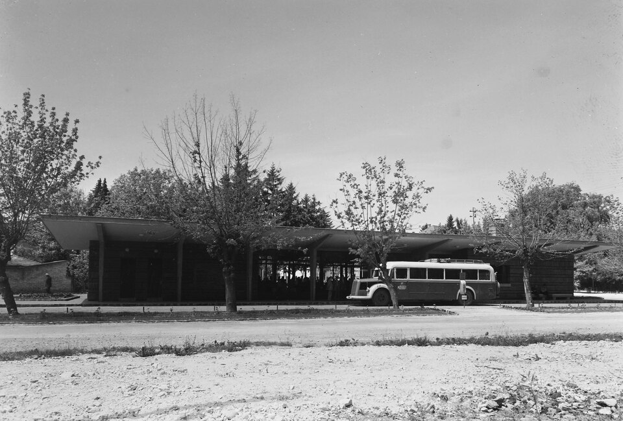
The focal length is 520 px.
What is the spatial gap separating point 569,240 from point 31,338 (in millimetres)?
29599

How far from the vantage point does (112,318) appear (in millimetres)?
17984

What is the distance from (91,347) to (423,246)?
90.4ft

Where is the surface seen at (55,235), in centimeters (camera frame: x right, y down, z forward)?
(-1462, 145, 2995)

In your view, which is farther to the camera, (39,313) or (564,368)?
(39,313)

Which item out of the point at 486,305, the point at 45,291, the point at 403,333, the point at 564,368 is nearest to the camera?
the point at 564,368

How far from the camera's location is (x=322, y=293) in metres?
38.1

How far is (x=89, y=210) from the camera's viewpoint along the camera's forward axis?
5609 cm

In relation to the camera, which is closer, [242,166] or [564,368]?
[564,368]

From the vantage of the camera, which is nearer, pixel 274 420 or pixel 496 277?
pixel 274 420

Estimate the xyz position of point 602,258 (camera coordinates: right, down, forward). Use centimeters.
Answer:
(3136, 517, 5650)

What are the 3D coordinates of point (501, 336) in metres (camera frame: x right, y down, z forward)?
(4.52, 3.01, 12.48)

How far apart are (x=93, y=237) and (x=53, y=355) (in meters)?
22.3

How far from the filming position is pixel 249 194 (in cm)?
2039

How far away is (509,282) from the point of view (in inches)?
1467

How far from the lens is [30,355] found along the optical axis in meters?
9.44

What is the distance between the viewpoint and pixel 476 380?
7.58m

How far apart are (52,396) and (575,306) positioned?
28.2 metres

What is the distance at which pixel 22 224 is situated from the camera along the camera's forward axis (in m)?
18.9

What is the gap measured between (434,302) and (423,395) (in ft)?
79.6

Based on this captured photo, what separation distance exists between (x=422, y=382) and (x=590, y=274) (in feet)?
213

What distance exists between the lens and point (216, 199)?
66.2 ft

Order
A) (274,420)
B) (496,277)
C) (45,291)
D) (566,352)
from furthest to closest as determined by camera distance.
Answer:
(45,291) → (496,277) → (566,352) → (274,420)
